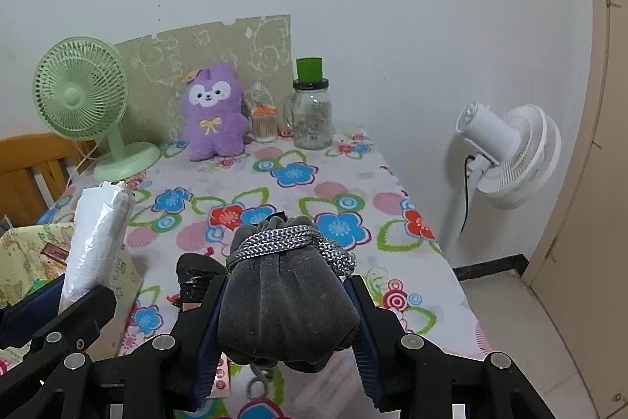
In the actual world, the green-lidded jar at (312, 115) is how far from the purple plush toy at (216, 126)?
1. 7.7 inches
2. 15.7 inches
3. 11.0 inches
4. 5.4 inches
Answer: 1.
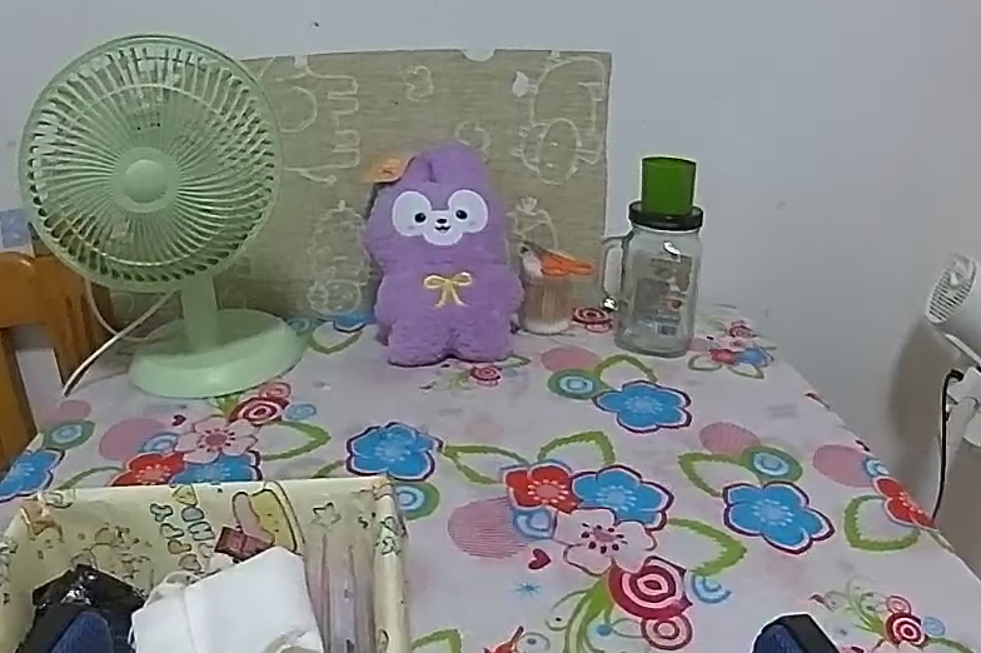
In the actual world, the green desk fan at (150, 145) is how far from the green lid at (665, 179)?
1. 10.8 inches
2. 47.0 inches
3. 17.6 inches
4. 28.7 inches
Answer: 3.
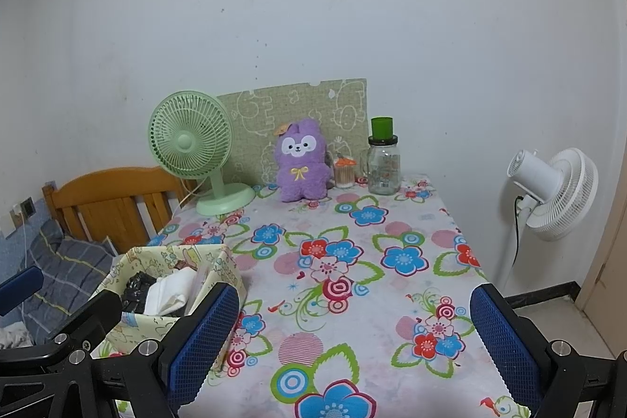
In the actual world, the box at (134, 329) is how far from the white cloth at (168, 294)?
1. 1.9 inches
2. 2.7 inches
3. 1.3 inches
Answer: 2.
